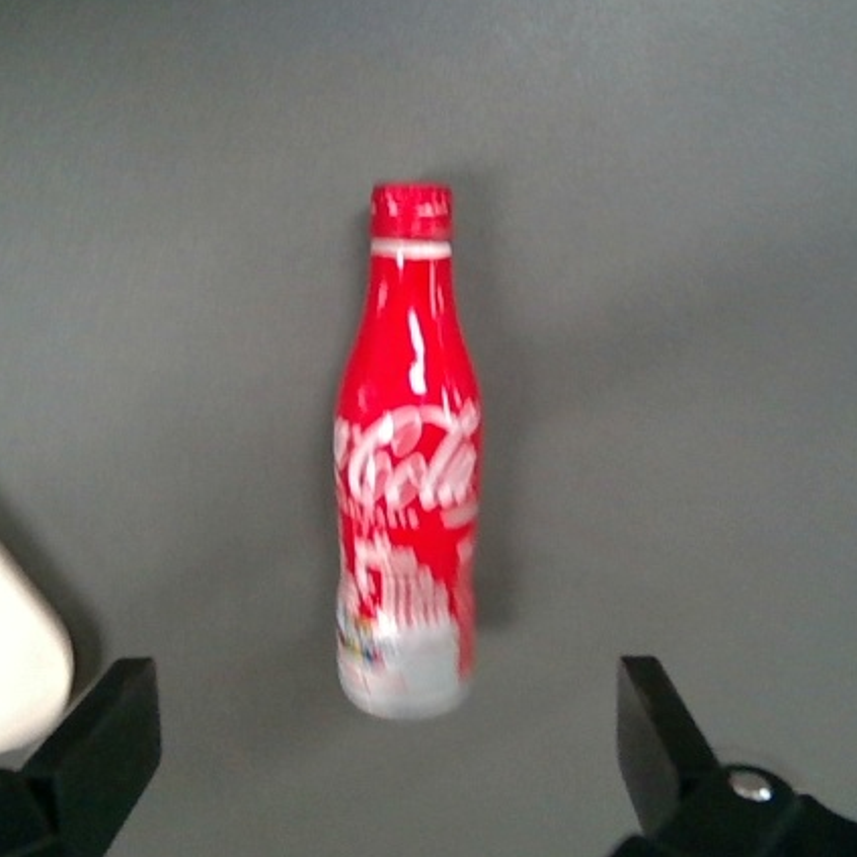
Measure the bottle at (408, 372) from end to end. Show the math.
Physical span: about 18.1 cm
Edges: (408, 183), (408, 716)
Apparent span = 716 - 183 = 533 px
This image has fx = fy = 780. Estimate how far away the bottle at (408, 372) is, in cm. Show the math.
Depth = focal length * physical span / apparent span = 780 * 18.1 / 533 = 26.5 cm
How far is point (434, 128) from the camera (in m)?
0.276
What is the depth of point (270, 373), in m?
0.294
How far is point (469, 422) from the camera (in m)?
0.253
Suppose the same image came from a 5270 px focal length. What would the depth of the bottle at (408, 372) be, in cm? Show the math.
Depth = focal length * physical span / apparent span = 5270 * 18.1 / 533 = 179.0 cm
